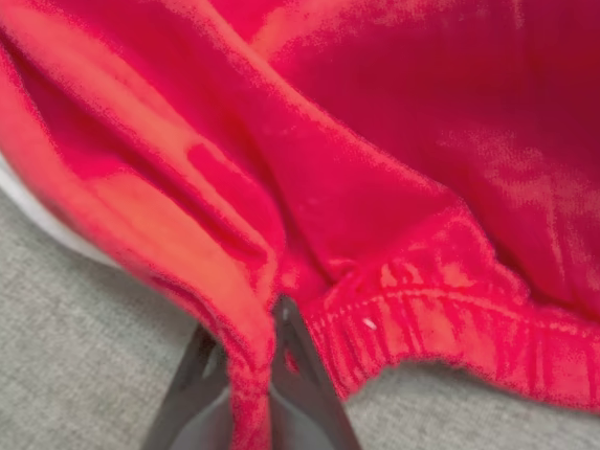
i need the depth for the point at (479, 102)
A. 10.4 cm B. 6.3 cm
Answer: A
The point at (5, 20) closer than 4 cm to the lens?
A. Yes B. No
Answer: B
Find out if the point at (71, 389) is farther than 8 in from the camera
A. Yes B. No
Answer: B
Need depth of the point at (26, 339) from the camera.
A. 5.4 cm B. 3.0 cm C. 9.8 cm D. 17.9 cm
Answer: C
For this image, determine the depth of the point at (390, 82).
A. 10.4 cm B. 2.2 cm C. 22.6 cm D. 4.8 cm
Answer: A
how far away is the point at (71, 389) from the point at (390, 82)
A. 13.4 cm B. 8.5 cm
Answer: B
